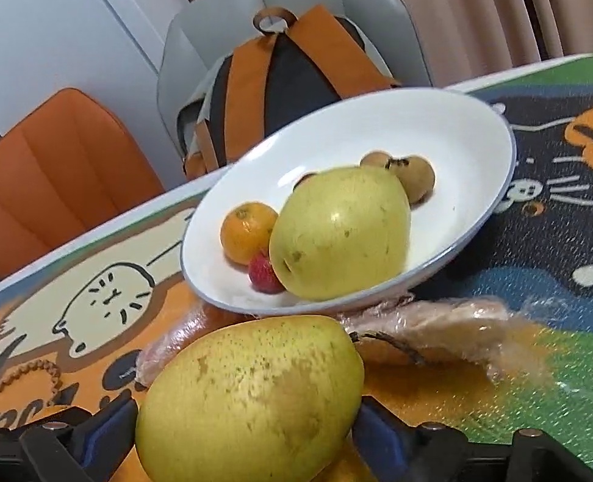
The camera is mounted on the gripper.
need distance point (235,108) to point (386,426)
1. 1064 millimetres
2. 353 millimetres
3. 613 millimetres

3.

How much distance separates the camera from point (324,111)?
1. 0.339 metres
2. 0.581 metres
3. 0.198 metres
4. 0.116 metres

1.

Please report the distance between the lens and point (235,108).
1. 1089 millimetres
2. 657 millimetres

2.

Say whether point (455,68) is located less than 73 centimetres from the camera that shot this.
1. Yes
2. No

2.

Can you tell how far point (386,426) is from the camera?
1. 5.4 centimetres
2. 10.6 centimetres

2.

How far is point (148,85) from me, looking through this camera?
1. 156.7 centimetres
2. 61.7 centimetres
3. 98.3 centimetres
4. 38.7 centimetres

3.

